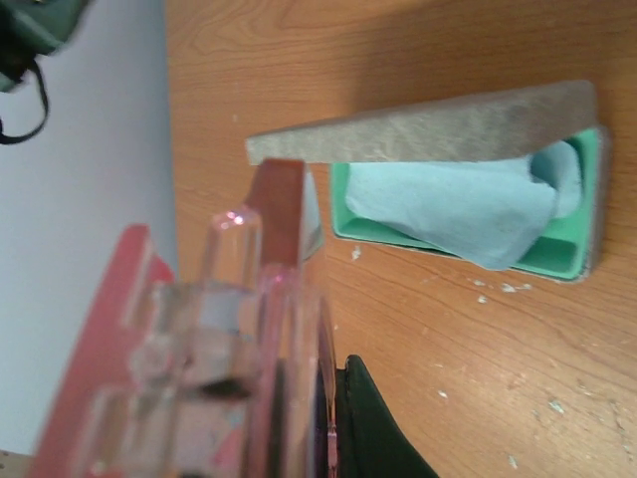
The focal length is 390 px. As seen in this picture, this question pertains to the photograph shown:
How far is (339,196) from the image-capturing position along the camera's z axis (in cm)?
27.6

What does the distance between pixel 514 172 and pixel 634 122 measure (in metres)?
0.045

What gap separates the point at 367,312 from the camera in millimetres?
286

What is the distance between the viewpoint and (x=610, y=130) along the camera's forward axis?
15.4cm

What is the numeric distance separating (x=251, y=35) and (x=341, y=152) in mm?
264

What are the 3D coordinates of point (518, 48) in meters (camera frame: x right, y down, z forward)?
(0.092, -0.087, 0.178)

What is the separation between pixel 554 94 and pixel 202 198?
0.461m

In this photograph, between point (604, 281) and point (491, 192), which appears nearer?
point (604, 281)

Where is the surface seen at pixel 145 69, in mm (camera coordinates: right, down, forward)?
(-274, -267, 615)

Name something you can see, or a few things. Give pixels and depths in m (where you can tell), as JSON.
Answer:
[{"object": "light blue cloth", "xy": [467, 209], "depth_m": 0.203}, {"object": "sunglasses", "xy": [229, 329]}]

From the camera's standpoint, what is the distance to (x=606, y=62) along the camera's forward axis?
15.2 centimetres

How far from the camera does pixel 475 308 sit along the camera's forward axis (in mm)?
214

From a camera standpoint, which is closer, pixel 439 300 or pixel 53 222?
pixel 439 300

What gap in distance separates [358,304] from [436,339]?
7.0 cm

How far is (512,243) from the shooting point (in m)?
0.179

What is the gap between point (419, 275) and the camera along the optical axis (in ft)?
0.795

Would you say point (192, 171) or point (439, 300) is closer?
point (439, 300)

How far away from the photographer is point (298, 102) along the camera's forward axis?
1.048ft
